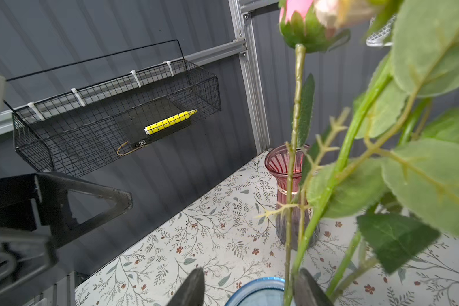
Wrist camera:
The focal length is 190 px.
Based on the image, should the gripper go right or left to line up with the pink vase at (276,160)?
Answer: Right
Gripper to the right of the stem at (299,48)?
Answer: Nope
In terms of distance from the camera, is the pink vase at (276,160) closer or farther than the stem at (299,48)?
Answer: Farther
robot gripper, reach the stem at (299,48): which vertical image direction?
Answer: Up
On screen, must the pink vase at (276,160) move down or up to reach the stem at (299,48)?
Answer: Up
